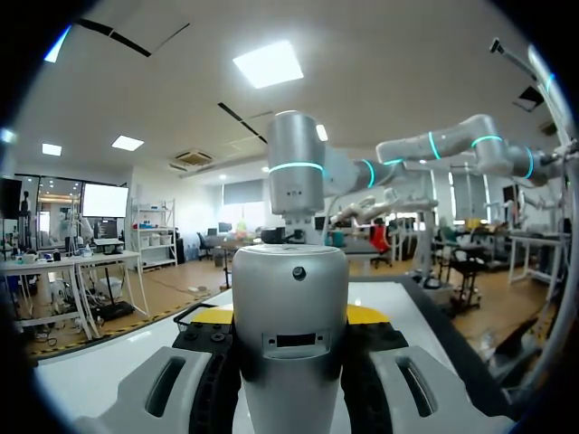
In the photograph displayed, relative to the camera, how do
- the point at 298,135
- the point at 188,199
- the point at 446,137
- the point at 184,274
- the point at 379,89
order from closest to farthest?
the point at 298,135 → the point at 446,137 → the point at 379,89 → the point at 184,274 → the point at 188,199

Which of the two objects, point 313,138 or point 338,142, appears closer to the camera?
point 313,138

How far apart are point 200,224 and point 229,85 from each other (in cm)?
445.7

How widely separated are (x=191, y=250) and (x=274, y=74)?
498.5 centimetres

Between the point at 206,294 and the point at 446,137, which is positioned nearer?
the point at 446,137

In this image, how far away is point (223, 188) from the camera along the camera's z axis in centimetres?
582.3

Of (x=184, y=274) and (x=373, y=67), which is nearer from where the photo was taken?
(x=373, y=67)

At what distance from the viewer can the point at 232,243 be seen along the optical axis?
226.3cm

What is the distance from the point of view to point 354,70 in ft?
5.091

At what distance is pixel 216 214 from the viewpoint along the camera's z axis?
18.939ft

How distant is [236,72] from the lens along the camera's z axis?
1.553 meters

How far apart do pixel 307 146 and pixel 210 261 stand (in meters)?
5.380

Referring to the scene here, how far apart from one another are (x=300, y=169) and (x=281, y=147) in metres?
0.051

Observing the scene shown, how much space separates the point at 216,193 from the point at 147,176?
243.2 cm

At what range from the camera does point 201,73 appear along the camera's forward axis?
56.48 inches

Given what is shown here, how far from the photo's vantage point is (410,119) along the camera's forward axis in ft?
7.769

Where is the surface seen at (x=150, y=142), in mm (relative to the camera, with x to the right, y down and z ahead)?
(-2712, -1532, 2640)

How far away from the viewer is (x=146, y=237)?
351.0 centimetres

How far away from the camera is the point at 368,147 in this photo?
368.5 centimetres

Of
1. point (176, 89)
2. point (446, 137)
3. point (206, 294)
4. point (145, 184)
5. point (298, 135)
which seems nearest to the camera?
point (298, 135)

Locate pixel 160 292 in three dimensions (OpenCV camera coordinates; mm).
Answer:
(-2057, 1072, 2297)

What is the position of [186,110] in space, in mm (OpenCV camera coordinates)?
(-1520, -1599, 2067)

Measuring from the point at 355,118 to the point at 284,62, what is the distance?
1625 mm
